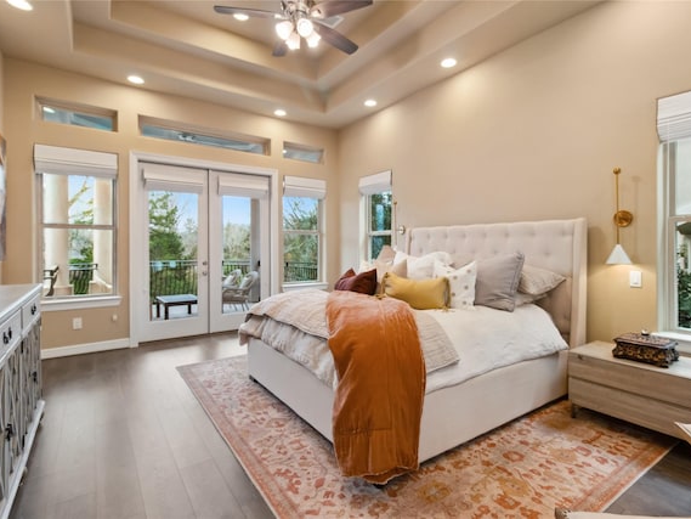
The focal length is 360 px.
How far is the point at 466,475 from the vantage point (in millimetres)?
1877

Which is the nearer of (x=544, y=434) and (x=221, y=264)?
(x=544, y=434)

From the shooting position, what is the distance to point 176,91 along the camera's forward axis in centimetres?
462

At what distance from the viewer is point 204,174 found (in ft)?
16.5

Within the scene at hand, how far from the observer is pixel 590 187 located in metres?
2.89

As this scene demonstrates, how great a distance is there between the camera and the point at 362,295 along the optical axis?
285 cm

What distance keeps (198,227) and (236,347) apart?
178 cm

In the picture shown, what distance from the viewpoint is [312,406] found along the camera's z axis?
2287 mm

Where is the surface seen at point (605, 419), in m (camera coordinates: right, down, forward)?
(1.85, 1.14, 2.46)

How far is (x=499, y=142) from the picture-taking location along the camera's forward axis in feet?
11.8

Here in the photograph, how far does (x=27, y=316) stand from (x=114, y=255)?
8.31ft

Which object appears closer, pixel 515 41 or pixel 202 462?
pixel 202 462

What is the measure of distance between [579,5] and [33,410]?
5.01 m

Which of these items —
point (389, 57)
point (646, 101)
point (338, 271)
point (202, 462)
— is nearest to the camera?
point (202, 462)

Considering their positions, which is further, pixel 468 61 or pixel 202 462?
pixel 468 61

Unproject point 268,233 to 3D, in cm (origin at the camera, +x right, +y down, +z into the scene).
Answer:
(-118, -40, 558)

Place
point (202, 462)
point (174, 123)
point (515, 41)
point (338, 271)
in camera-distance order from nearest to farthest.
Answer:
point (202, 462) < point (515, 41) < point (174, 123) < point (338, 271)

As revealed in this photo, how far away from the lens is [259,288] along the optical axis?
18.3ft

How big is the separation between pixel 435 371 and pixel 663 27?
2943 millimetres

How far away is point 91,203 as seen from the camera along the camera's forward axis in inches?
173

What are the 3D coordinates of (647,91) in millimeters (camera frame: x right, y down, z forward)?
(2246, -1243, 2561)

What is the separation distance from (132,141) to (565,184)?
190 inches

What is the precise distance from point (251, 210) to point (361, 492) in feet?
14.6
